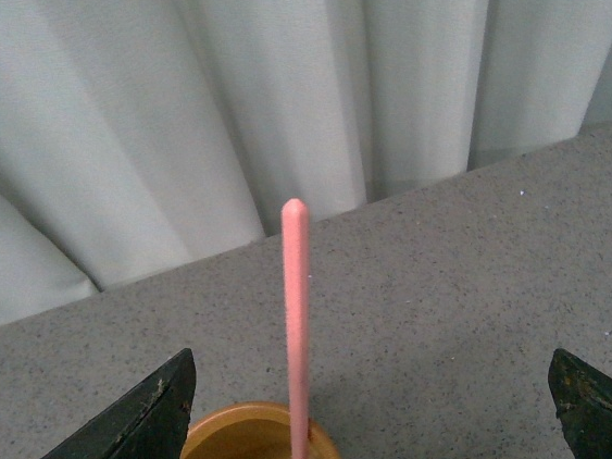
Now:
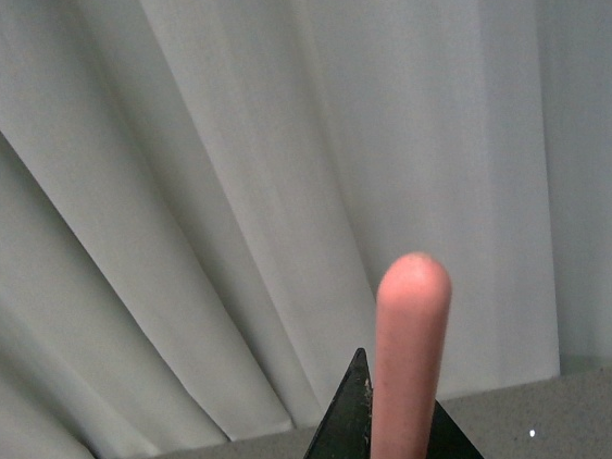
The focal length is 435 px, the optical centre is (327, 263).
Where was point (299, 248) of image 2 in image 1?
out of view
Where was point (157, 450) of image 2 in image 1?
out of view
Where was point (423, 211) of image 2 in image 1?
out of view
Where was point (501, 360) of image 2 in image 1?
[176, 228]
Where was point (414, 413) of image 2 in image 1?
on the gripper
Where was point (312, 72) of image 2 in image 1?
out of view
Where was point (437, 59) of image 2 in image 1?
out of view
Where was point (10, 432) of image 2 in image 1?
out of view
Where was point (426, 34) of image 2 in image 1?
out of view
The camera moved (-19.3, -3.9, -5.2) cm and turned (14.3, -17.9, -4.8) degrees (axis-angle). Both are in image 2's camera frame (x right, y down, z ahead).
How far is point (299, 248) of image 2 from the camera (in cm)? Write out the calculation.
In image 1: out of view, so can't triangulate
Depth by eye: about 35.4 cm
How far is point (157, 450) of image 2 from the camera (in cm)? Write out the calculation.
In image 1: out of view, so can't triangulate
Depth by eye: about 54.4 cm
